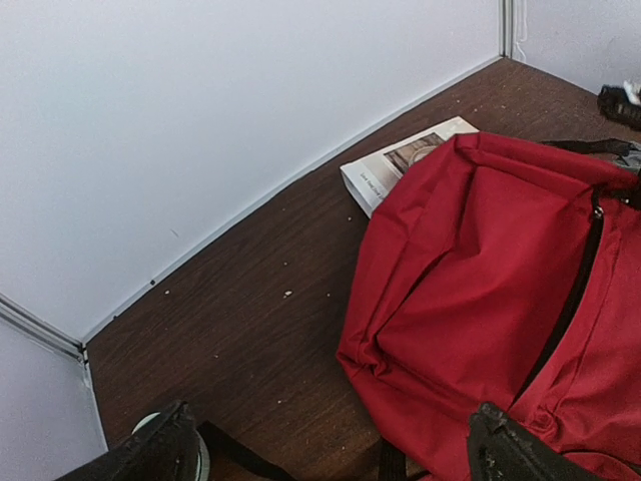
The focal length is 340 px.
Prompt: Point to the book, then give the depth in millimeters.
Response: x=396, y=161, 464 mm

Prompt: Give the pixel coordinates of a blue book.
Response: No blue book in view, so I can't say.

